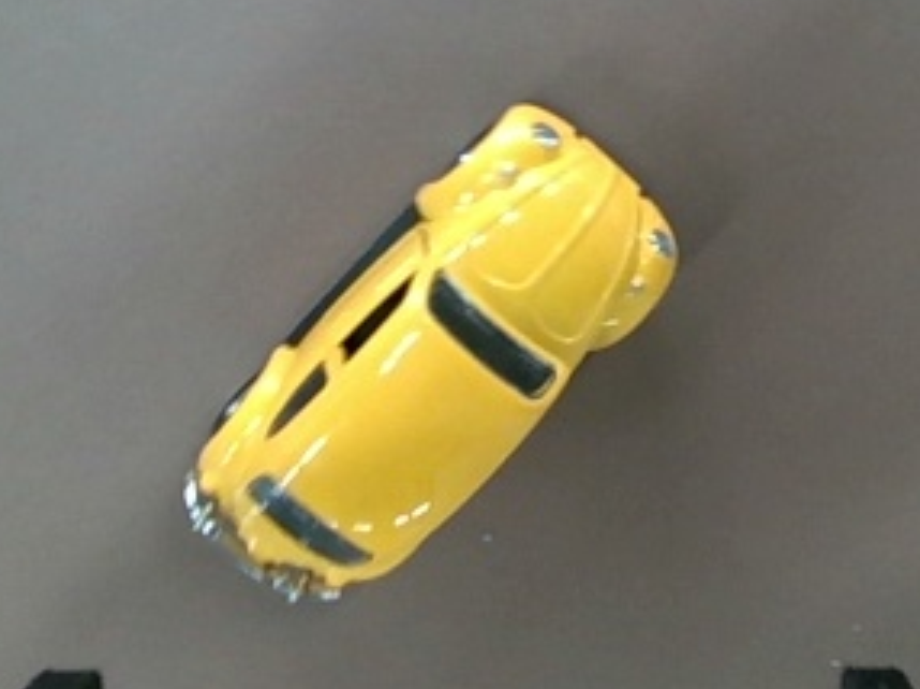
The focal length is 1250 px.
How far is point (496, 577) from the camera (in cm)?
27.3
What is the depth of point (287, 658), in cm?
27.2
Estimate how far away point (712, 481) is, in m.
0.272
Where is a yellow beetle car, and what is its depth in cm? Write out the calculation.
Location: (432, 358)
Opposite edges: (239, 555), (621, 164)
Apparent size = sqrt((621 - 239)**2 + (555 - 164)**2) = 547 px
Real size ~ 10.7 cm
Distance from the camera = focal length * real size / apparent size = 1250 * 10.7 / 547 = 24.5 cm
